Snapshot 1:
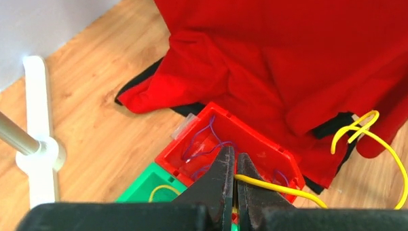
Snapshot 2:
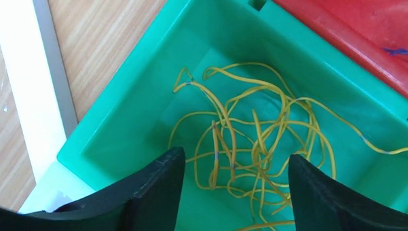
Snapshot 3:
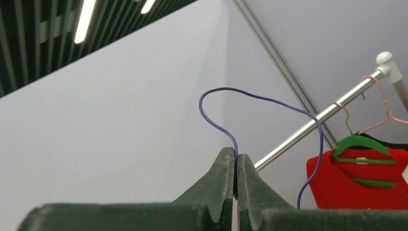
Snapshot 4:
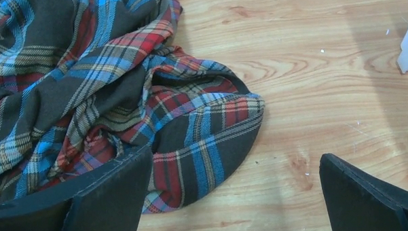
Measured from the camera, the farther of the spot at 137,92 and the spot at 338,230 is the spot at 137,92.
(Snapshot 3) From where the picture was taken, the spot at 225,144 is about 81.9 centimeters away.
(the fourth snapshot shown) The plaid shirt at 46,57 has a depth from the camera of 22.7 centimeters.
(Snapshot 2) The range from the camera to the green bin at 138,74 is 14.2 centimeters.
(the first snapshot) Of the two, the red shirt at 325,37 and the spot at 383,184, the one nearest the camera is the red shirt at 325,37.
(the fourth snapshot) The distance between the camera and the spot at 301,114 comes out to 23.2 centimeters.
